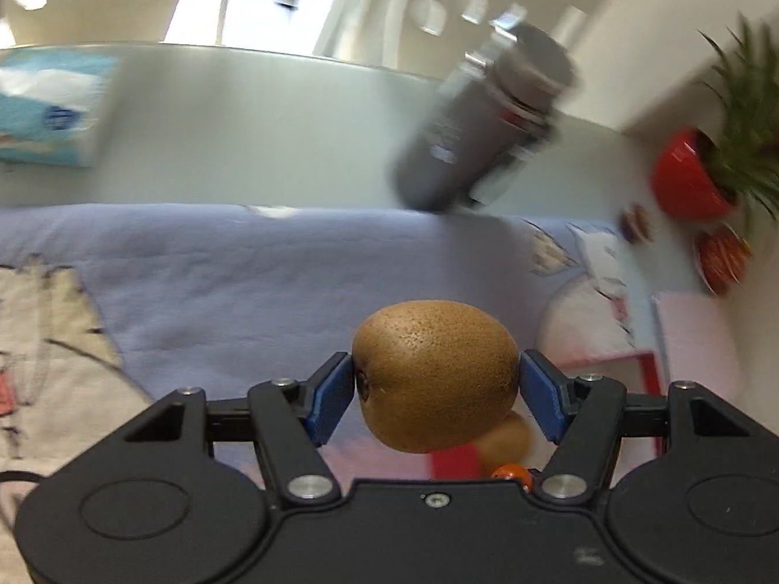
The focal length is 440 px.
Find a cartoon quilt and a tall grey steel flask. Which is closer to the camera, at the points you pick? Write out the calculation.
Cartoon quilt: at (96, 310), depth ≈ 22.6 cm
Tall grey steel flask: at (494, 116), depth ≈ 29.9 cm
Depths: 22.6 < 29.9
Answer: cartoon quilt
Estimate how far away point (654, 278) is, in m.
0.57
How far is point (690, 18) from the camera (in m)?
0.52
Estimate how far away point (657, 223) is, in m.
0.63
